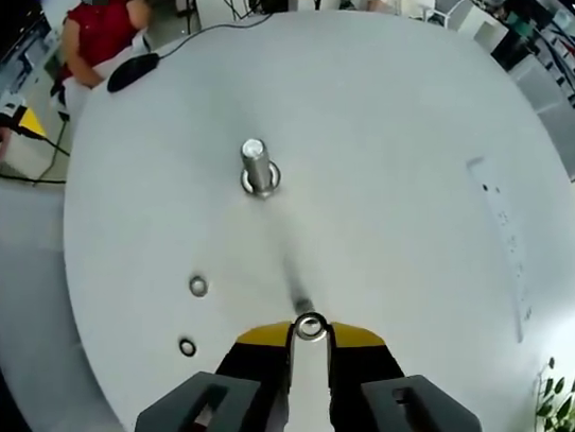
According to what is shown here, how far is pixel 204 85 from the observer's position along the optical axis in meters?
0.26

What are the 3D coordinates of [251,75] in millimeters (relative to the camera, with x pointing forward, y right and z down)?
(267, -52, -194)

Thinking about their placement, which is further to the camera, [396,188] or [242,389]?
[396,188]

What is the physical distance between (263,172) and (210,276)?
0.348 feet

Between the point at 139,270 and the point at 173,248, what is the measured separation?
0.05 metres

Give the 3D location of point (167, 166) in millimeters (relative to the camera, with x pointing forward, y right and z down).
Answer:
(227, -138, -58)

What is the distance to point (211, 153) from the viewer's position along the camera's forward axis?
0.757 feet

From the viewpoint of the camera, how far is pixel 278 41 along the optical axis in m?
0.29

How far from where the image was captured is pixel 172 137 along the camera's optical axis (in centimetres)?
23.9

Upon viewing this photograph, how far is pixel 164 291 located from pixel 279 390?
17.8cm

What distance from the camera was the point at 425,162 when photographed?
0.23 metres

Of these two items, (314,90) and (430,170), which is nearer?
(430,170)

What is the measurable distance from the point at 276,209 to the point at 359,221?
80mm

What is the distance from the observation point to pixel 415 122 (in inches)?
9.79

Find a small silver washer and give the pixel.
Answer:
(311, 327)

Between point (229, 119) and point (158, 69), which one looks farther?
point (158, 69)

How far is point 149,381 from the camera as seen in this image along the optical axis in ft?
0.53

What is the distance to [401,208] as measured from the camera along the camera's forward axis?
0.21 meters
